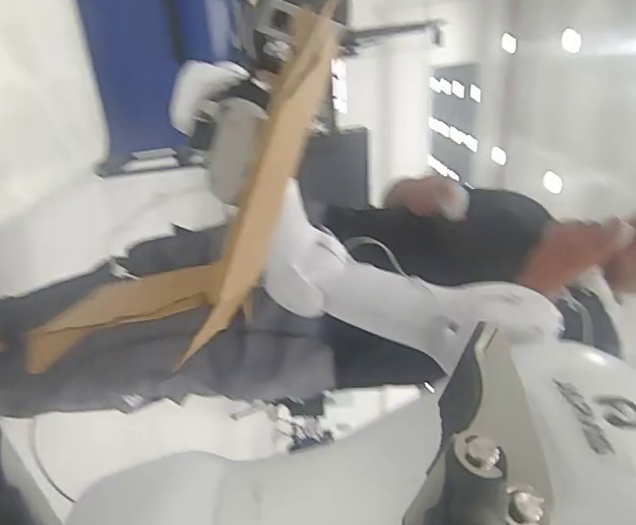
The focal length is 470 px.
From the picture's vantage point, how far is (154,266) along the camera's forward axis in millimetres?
1088

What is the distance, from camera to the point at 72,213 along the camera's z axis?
5.926 ft

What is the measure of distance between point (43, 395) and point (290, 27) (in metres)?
0.919

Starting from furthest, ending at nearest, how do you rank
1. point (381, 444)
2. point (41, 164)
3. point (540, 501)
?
point (41, 164), point (381, 444), point (540, 501)

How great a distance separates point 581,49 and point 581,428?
743.5 cm

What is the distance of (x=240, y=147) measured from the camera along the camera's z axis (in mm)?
365

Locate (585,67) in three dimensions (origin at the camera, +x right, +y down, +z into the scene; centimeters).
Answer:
(327.7, -239.7, 650.3)

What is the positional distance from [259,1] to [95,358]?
2.572 feet

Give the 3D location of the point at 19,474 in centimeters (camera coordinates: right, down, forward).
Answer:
(-5.1, 3.7, 7.1)

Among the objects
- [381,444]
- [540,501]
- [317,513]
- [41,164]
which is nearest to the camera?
[540,501]

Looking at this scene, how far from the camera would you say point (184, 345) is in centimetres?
90.9

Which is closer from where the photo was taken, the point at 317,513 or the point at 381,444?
the point at 317,513

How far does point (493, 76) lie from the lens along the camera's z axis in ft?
25.215

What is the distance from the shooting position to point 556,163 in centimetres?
703.3

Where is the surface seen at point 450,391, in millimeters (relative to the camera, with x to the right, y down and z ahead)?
(30, 30, 112)

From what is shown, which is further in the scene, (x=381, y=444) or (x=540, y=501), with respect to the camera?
(x=381, y=444)

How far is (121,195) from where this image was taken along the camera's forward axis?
233.1 centimetres

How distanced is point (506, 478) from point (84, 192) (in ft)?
7.053

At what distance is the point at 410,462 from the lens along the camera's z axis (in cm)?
41.4

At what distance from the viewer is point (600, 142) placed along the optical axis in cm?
639.5

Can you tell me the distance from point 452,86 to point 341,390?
24.070ft

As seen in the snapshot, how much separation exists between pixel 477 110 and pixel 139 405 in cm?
764.6

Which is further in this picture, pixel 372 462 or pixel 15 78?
pixel 15 78
